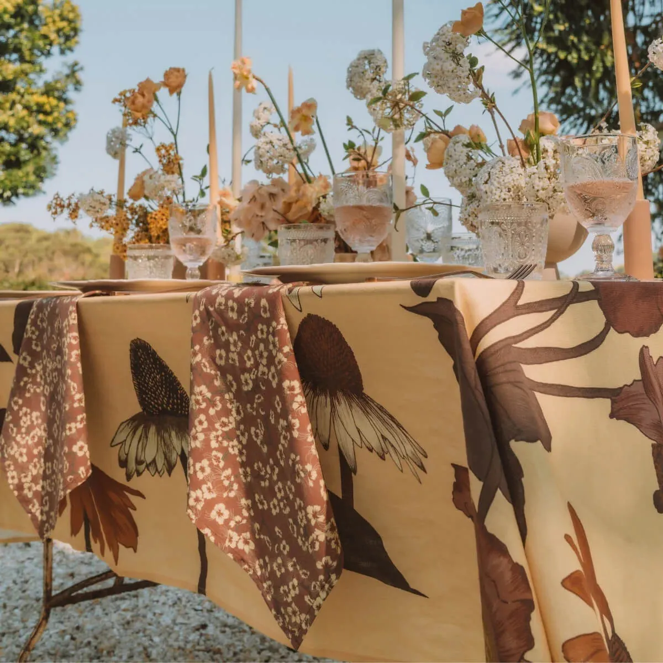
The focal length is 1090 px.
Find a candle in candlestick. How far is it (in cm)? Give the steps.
Position in the image: (290, 106)
Opposite edges: (289, 67), (291, 185)
Apparent size = √((291 − 289)² + (185 − 67)²) = 118 px
Actual size ≈ 21.3 cm
Distance from the camera = focal length × actual size ÷ apparent size = 1090 × 21.3 ÷ 118 = 196.8 cm
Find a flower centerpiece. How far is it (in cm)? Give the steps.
Position in the image: (149, 181)
Opposite edges: (124, 256), (165, 70)
Apparent size = √((165 − 124)² + (256 − 70)²) = 190 px
Actual size ≈ 36.9 cm
Distance from the camera = focal length × actual size ÷ apparent size = 1090 × 36.9 ÷ 190 = 211.7 cm
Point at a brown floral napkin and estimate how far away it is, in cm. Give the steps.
Position in the image: (257, 454)
Opposite edges: (222, 285), (297, 646)
Apparent size = √((297 − 222)² + (646 − 285)²) = 369 px
Actual size ≈ 38.0 cm
Distance from the camera = focal length × actual size ÷ apparent size = 1090 × 38.0 ÷ 369 = 112.2 cm
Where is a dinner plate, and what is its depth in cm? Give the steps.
Position in the image: (355, 271)
Opposite edges: (246, 273), (478, 269)
Apparent size = √((478 − 246)² + (273 − 269)²) = 232 px
Actual size ≈ 24.1 cm
Distance from the camera = focal length × actual size ÷ apparent size = 1090 × 24.1 ÷ 232 = 113.2 cm
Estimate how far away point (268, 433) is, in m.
1.124
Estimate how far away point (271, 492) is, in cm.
112.6
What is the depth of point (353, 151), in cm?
174.9
